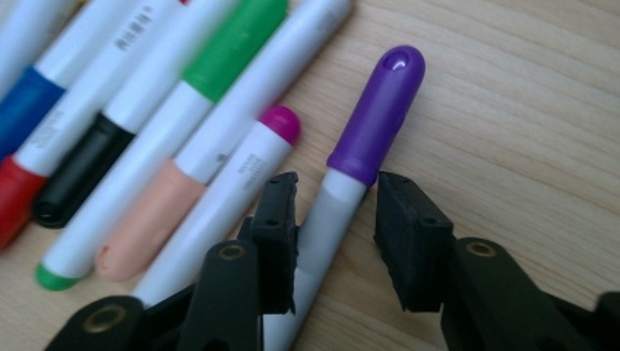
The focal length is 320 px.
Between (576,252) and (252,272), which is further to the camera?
(576,252)

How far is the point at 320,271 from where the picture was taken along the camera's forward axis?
10.6 centimetres

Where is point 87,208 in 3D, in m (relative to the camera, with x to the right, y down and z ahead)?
(-0.078, 0.012, 0.110)

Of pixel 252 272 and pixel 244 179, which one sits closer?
pixel 252 272

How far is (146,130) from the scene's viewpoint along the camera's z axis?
110mm

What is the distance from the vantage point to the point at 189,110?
0.358 ft

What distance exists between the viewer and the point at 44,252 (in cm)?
12.5

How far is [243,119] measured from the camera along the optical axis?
107 millimetres

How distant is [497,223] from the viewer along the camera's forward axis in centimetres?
10.9

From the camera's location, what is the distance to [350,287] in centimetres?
11.3

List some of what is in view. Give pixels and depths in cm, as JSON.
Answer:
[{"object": "purple marker", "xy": [380, 110], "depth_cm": 10.1}, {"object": "green marker", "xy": [227, 50], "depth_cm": 10.8}, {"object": "pink marker", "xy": [249, 168], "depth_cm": 10.5}]

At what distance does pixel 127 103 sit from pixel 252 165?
5.0 centimetres

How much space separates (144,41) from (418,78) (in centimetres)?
9.6

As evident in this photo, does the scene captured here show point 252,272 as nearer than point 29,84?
Yes

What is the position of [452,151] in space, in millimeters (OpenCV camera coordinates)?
(51, -9, 112)

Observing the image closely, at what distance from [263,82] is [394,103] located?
1.71 inches

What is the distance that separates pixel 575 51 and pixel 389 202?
0.301ft

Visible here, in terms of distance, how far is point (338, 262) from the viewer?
0.374ft
